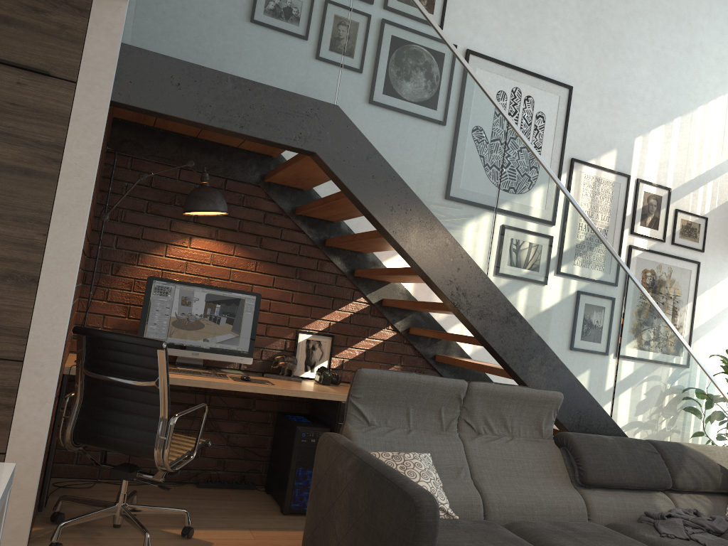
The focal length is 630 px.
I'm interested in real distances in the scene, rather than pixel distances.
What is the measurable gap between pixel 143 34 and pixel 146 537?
2259mm

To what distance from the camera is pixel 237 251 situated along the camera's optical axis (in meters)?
4.21

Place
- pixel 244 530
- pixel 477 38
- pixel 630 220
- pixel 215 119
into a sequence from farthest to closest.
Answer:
pixel 630 220, pixel 477 38, pixel 244 530, pixel 215 119

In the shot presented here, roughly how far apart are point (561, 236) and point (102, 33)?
2685mm

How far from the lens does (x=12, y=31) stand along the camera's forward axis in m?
2.50

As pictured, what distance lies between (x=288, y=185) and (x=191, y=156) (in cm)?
65

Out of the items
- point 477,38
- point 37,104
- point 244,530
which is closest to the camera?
point 37,104

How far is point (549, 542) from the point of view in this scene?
270cm

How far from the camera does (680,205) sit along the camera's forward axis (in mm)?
5781

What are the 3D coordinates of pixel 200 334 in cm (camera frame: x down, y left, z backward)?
(38, 102, -393)

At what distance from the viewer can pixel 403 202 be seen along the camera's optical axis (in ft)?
11.0

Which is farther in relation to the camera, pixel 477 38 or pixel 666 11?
pixel 666 11

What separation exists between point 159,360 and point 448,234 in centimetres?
163

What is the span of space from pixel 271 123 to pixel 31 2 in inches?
43.1

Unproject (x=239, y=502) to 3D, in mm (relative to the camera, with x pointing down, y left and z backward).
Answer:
(1405, 760, -3863)

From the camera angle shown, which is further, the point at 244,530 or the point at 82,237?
the point at 244,530

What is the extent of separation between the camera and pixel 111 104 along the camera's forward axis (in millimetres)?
2858

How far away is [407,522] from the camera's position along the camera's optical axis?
2.17 m

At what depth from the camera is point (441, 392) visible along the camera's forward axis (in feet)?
10.7

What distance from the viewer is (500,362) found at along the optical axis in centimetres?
364

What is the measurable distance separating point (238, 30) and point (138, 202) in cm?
142

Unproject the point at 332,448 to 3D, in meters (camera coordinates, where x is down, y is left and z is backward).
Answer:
(0.81, 0.15, -2.89)
